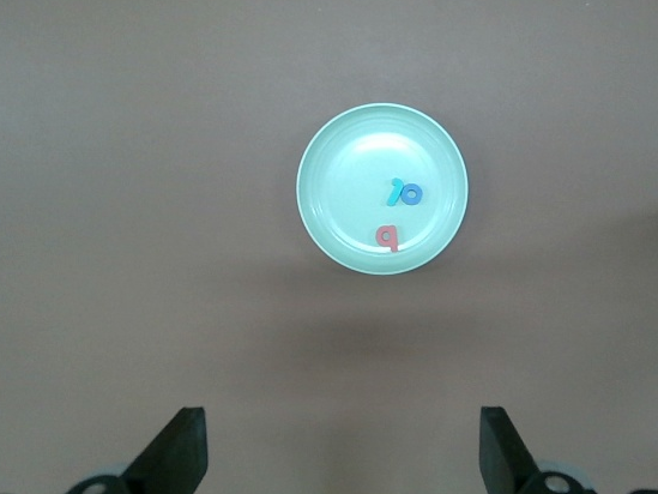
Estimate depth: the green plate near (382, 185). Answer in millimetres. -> 554 millimetres from the camera.
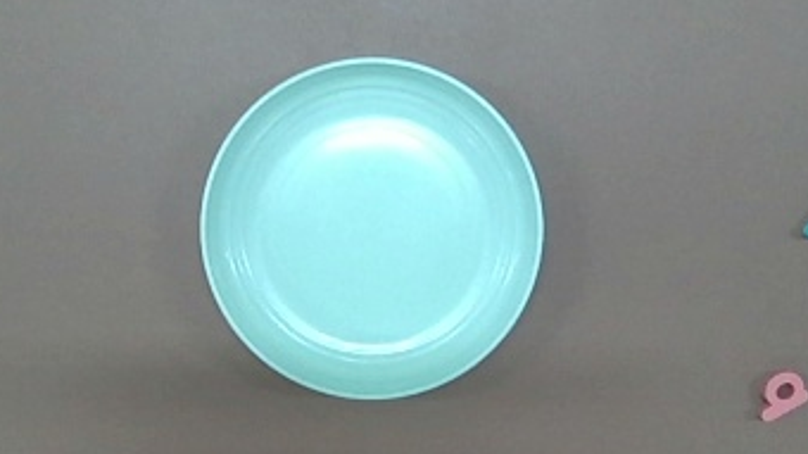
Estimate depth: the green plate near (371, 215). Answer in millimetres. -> 550 millimetres from the camera.
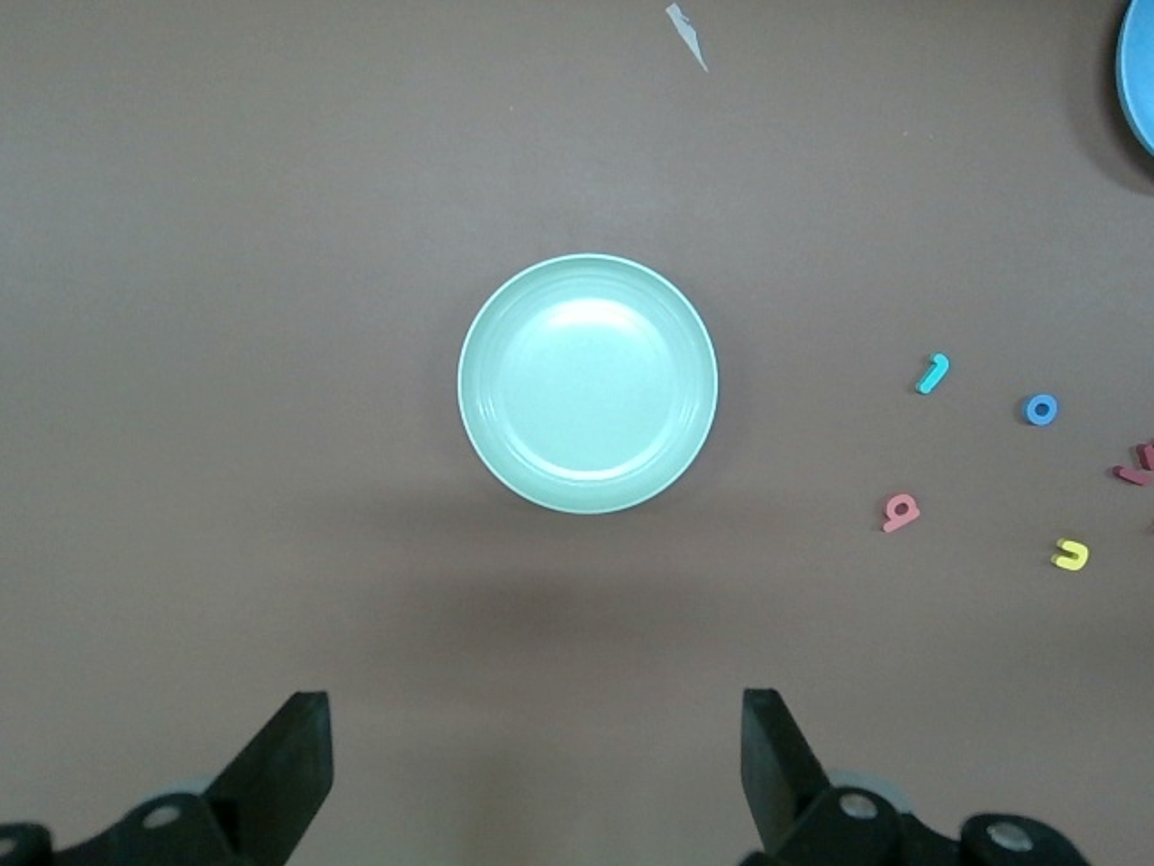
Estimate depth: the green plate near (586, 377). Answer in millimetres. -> 551 millimetres from the camera.
